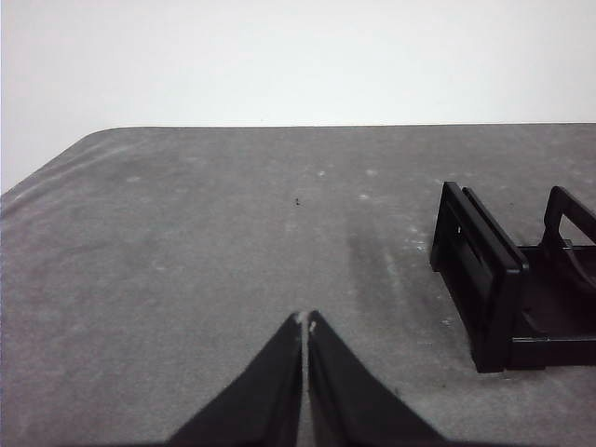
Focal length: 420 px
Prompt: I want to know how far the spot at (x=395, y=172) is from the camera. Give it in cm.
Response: 54.5

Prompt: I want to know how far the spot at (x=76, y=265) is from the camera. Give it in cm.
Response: 37.5

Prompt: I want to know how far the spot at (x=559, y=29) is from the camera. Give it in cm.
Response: 63.8

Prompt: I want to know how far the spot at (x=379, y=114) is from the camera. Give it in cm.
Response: 69.9

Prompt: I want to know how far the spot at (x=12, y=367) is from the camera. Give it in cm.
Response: 27.6

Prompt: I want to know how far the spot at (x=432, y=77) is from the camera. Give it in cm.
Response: 67.2

